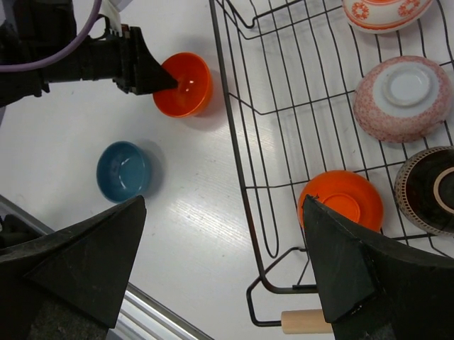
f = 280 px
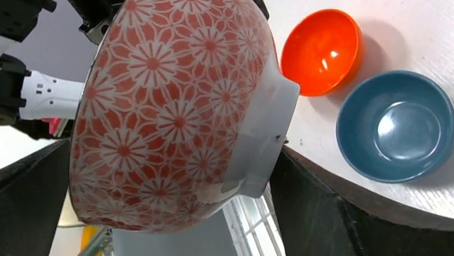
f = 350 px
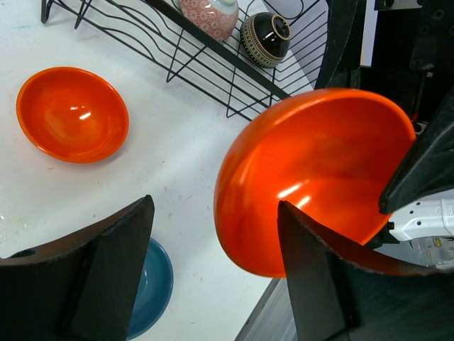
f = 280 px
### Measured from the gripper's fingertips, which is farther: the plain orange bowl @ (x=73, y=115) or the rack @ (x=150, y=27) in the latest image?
the rack

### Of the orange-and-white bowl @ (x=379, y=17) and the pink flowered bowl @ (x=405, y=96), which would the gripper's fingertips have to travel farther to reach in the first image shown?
the orange-and-white bowl

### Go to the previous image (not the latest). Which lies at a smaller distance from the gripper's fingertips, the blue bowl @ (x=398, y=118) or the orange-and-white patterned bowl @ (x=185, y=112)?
the orange-and-white patterned bowl

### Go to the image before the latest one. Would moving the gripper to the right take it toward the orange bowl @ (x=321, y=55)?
yes

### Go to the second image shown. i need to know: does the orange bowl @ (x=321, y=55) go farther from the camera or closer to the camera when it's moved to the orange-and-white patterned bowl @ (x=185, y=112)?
closer

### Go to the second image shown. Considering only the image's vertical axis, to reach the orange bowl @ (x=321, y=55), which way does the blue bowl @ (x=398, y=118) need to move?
up

